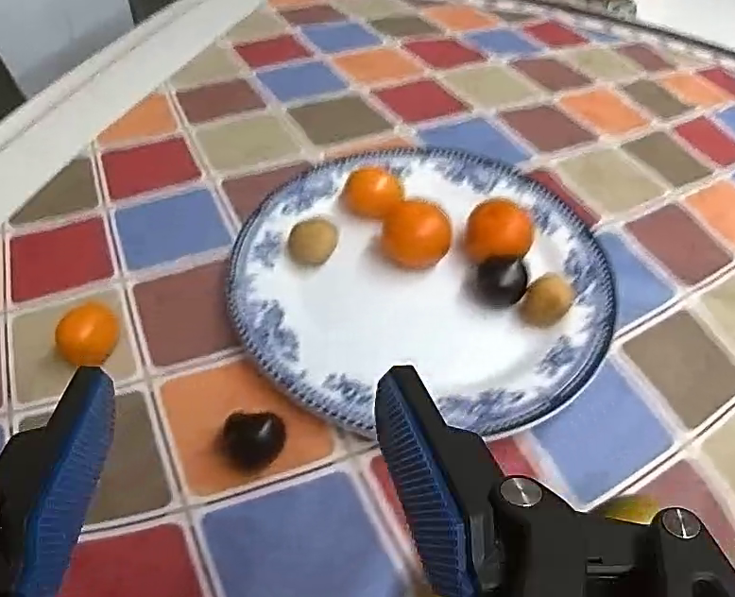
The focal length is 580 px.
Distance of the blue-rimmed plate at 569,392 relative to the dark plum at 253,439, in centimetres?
14.8 cm or so.
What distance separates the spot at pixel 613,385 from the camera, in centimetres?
It's about 28.8 cm away.
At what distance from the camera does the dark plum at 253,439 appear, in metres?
Its depth is about 0.240 m.
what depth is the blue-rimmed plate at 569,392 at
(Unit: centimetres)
Roughly 26.8 cm.
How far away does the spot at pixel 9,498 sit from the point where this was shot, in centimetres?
The spot at pixel 9,498 sits about 7.2 cm away.
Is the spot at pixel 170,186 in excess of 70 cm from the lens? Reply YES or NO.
NO.
